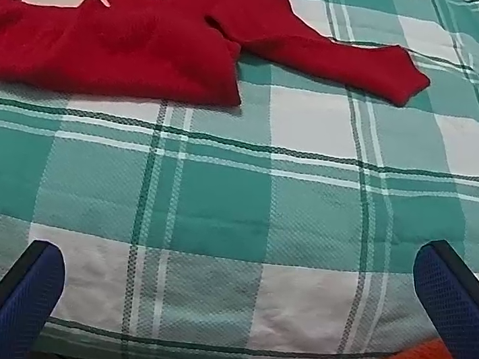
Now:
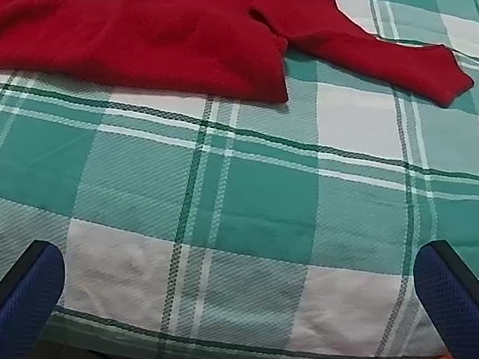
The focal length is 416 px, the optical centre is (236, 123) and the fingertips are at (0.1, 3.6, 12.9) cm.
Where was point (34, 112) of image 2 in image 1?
out of view
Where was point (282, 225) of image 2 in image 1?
[237, 226]
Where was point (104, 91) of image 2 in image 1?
[62, 99]
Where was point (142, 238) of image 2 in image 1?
[101, 241]
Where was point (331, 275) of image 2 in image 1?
[288, 274]
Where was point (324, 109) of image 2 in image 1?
[278, 111]
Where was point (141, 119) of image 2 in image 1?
[97, 125]
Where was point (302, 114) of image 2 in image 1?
[256, 116]
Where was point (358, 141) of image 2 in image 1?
[311, 141]
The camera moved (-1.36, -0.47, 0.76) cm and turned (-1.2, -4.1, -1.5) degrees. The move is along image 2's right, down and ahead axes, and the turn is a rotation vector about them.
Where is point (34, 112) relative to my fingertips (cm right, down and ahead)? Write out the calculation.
Same point in image 1: out of view, so can't triangulate
Depth by eye ≈ 31.4 cm
Right of the camera ≈ -16.6 cm
Down from the camera ≈ -0.9 cm
From the fingertips = (right, down, depth) - fingertips = (-16.6, -0.9, 31.4) - (0.1, 3.6, 12.9) = (-16.7, -4.5, 18.5) cm
Between the fingers? no
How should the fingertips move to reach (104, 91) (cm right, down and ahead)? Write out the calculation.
Same point in image 1: (62, 99)
Lens distortion: too large to triangulate
Depth by eye ≈ 33.4 cm
Right of the camera ≈ -11.0 cm
Down from the camera ≈ -2.7 cm
From the fingertips = (right, down, depth) - fingertips = (-11.0, -2.7, 33.4) - (0.1, 3.6, 12.9) = (-11.1, -6.3, 20.5) cm
Between the fingers? no
